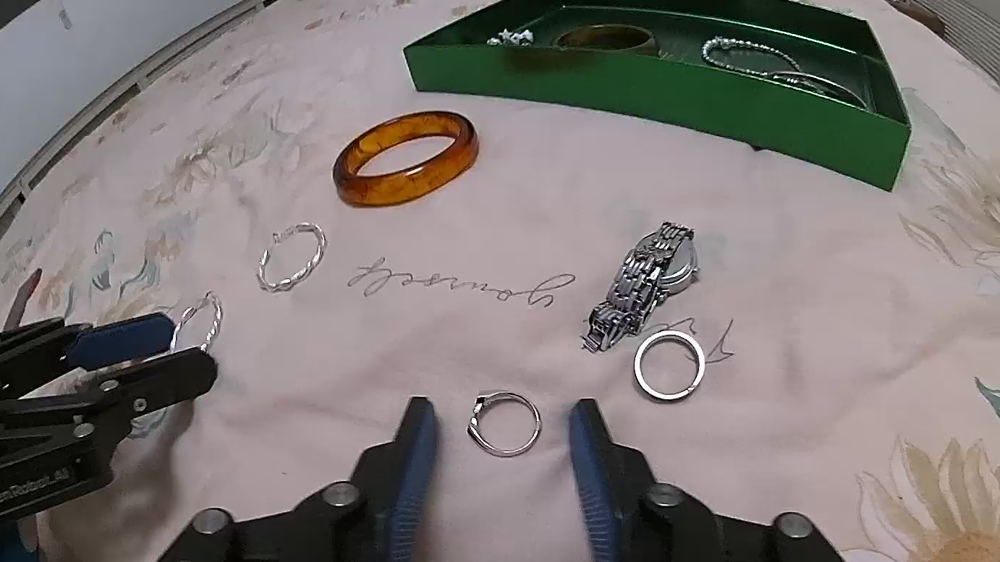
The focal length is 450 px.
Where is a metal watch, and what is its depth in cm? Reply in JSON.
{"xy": [650, 272], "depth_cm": 13.8}
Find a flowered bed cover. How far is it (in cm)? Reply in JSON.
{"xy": [803, 307], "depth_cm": 11.9}
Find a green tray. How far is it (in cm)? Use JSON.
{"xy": [679, 89], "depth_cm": 18.5}
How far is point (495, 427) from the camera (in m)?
0.117
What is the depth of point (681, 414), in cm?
10.9
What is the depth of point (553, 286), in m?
0.146
